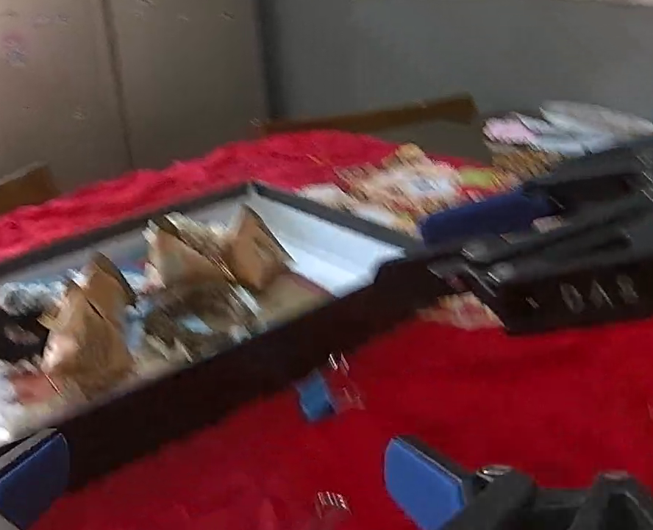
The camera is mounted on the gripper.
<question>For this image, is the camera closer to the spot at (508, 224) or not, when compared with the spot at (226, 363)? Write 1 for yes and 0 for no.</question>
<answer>1</answer>
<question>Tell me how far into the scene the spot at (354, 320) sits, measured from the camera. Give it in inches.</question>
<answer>11.8</answer>
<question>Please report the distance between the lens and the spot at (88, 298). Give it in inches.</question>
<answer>11.5</answer>
